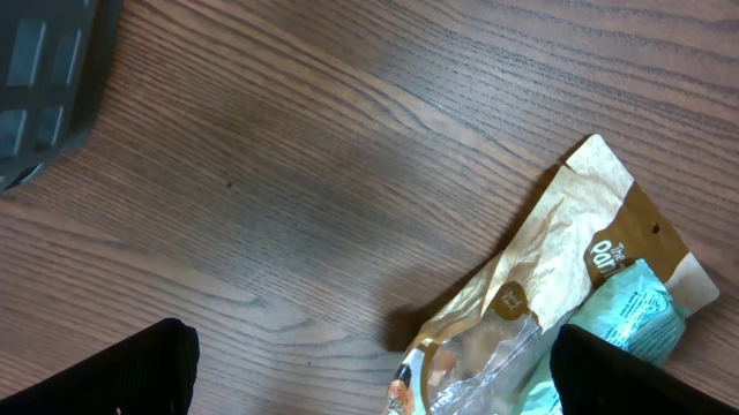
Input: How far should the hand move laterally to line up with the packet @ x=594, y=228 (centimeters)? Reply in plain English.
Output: The lateral offset of the packet @ x=594, y=228 from the gripper fingertips is 13.3 centimeters to the right.
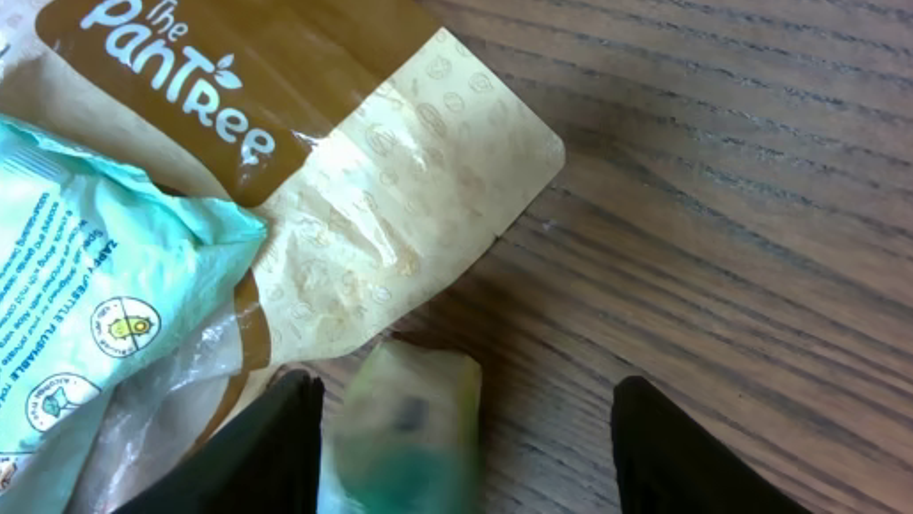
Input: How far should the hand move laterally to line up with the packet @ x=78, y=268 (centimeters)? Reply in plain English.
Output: The lateral offset of the packet @ x=78, y=268 from the gripper fingertips is 7.8 centimeters to the left.
